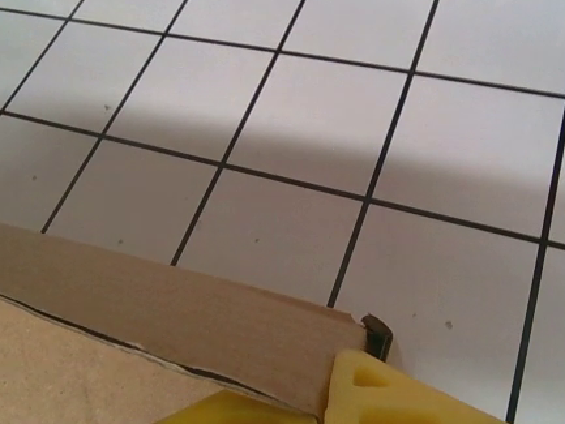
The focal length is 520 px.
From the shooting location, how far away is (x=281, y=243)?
0.30 metres

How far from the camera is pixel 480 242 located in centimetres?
27.8

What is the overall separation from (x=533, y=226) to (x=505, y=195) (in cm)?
2.3

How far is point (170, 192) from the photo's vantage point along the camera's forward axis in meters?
0.34

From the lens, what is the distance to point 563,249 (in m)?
0.27

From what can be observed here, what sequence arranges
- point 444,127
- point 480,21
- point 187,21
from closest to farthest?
point 444,127 → point 480,21 → point 187,21

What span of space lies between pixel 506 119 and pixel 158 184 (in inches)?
8.90

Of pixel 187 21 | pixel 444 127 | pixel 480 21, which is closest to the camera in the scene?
pixel 444 127

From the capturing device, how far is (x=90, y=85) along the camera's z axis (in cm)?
40.3

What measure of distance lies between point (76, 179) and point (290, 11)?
0.20 meters

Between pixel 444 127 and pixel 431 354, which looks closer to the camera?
pixel 431 354

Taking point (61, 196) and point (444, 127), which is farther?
point (61, 196)

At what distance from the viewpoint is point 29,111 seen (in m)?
0.41

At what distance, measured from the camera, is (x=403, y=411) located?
0.07 meters

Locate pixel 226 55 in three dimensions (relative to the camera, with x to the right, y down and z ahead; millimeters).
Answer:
(-42, -117, 385)

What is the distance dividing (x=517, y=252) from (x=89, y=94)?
0.32 m

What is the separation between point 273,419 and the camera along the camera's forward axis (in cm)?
7.2

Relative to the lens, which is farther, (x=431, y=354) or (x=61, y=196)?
(x=61, y=196)

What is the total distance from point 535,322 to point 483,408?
5.1 centimetres

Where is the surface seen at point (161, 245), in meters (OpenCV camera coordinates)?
(-0.074, 0.021, 0.323)

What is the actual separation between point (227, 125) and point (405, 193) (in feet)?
0.43

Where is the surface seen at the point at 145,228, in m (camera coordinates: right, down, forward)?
(-0.086, 0.011, 0.331)

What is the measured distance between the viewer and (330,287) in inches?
11.28
